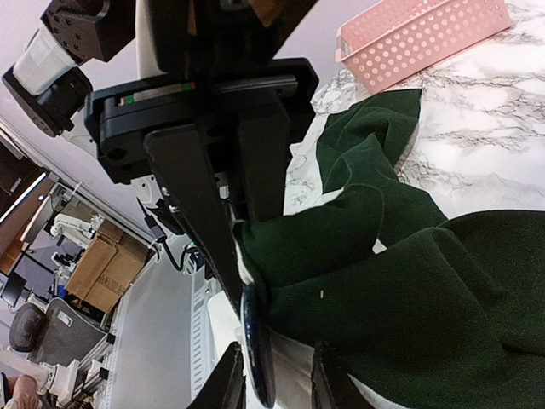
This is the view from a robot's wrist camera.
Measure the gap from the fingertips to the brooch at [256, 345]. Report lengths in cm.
~1.8cm.
